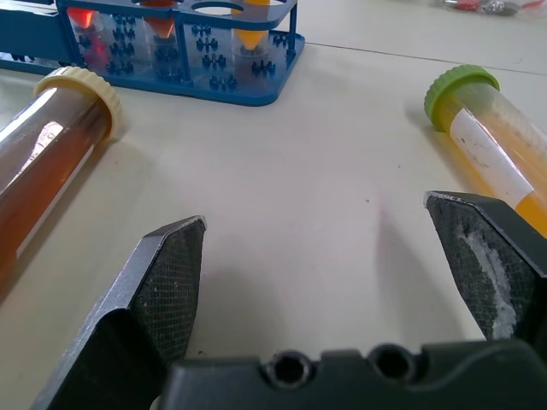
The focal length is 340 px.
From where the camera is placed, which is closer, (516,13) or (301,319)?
(301,319)

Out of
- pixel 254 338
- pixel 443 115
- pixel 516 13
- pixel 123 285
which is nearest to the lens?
pixel 123 285

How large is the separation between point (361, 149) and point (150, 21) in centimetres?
15.0

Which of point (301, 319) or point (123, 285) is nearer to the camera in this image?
point (123, 285)

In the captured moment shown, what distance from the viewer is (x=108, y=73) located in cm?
20.2

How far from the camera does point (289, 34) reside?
0.233m

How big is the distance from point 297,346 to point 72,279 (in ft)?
0.242

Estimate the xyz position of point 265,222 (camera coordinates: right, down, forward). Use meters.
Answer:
(-0.002, 0.007, 0.127)

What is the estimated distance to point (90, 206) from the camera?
130mm

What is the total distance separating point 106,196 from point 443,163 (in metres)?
0.156

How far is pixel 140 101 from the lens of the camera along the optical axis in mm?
192

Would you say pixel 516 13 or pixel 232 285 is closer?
pixel 232 285

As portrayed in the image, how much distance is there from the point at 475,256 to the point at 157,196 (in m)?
0.111

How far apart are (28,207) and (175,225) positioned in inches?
2.35

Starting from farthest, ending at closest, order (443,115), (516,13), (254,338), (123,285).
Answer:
(516,13) → (443,115) → (254,338) → (123,285)

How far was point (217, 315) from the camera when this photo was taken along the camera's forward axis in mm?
99

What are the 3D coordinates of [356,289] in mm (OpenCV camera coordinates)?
(28, 28, 109)

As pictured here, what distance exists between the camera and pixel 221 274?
0.109 metres

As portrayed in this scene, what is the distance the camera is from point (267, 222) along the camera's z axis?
127 mm

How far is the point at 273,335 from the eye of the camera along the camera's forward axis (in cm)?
9.7

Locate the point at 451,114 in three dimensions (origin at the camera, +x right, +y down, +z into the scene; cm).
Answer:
(9.1, -4.5, 16.7)

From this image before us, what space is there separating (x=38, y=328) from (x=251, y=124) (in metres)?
0.129

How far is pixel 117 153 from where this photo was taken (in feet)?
0.507
